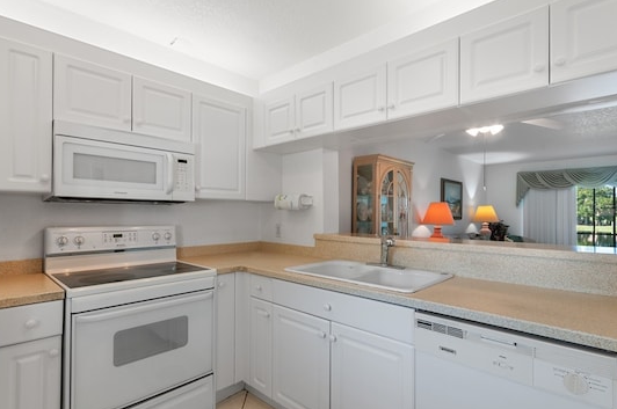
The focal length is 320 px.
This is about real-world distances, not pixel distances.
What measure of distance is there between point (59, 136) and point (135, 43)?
98cm

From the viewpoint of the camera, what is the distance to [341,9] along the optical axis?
2.04 m

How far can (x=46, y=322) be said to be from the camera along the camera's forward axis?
1.41m

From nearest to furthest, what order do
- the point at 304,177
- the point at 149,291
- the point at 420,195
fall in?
1. the point at 149,291
2. the point at 304,177
3. the point at 420,195

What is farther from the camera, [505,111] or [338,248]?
[338,248]

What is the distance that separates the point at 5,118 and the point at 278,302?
1704 mm

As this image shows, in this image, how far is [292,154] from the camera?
2869 millimetres

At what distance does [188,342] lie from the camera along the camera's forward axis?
73.5 inches

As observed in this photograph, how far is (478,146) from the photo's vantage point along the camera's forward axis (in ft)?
12.5

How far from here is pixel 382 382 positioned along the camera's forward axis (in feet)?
4.83

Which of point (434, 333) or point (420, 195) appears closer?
point (434, 333)

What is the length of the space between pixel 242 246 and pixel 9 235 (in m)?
1.59

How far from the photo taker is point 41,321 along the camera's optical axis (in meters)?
1.40

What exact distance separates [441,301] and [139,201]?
1870 mm

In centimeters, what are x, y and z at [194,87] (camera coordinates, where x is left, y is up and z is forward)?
(82, 84, 232)

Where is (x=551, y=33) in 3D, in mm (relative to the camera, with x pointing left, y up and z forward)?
(-992, 700, 1342)

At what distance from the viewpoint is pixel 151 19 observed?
2.08 meters

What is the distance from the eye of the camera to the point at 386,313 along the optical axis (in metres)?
1.45

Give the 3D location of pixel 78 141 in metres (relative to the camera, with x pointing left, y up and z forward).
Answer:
(1.28, 0.35, 1.78)

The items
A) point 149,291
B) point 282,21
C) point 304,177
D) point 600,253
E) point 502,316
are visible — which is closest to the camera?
point 502,316

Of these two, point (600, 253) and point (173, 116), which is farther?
point (173, 116)

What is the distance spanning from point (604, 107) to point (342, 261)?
1656mm

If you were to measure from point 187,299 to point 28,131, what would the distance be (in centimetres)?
120
